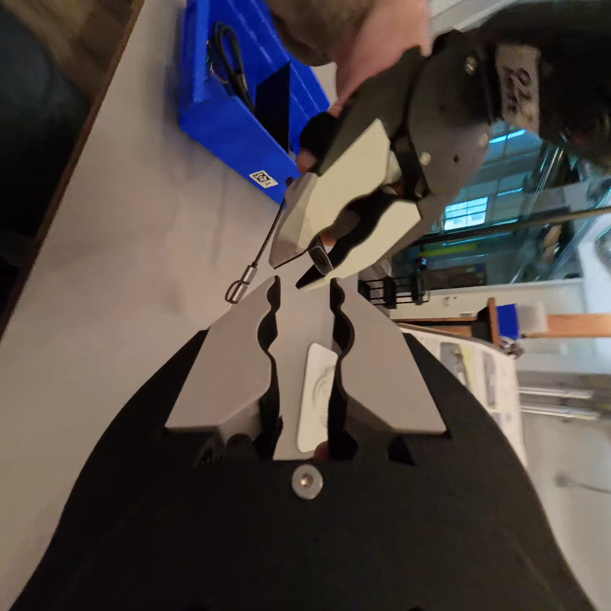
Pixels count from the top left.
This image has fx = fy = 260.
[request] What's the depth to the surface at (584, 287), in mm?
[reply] 3209 millimetres
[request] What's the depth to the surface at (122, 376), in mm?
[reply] 252 millimetres
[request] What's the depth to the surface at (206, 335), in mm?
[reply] 91 millimetres
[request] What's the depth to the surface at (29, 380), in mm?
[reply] 197 millimetres
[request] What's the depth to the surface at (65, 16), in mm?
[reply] 807 millimetres
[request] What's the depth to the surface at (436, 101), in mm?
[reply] 129 millimetres
